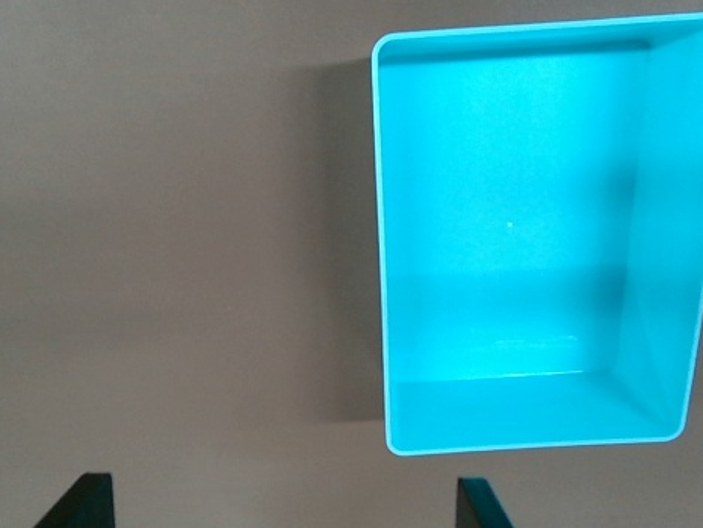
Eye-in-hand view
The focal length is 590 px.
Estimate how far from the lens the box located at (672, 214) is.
18.0 in
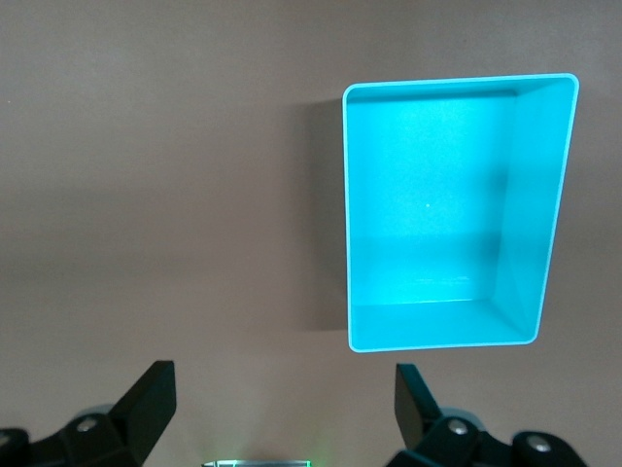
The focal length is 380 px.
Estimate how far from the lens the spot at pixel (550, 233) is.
16.5 in
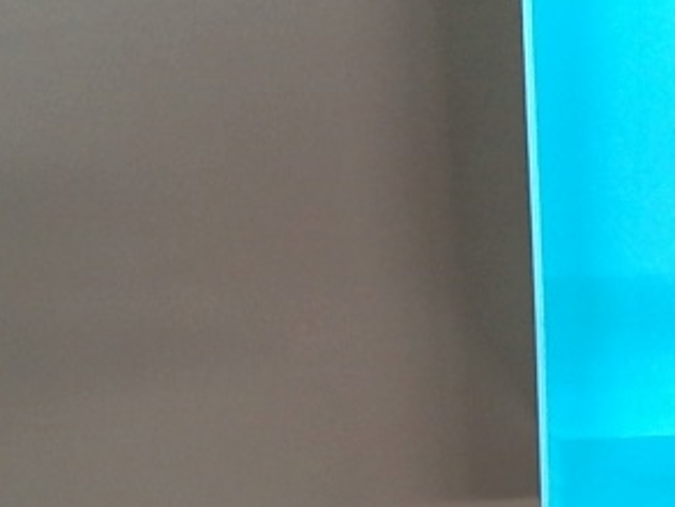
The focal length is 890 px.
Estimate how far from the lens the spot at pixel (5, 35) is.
20.1 in
